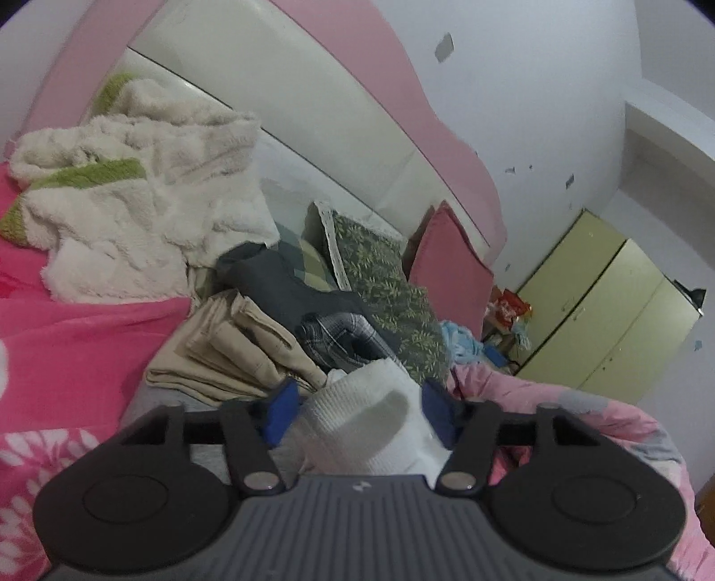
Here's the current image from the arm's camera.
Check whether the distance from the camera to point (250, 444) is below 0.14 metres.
Yes
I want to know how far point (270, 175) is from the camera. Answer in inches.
Roughly 21.4 inches.
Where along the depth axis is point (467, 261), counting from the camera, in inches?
It's roughly 41.6 inches from the lens.
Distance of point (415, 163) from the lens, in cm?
It's roughly 76.1 centimetres from the lens.
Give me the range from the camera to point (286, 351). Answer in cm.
Looks like 23.6 centimetres.
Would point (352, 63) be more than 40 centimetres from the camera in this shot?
Yes
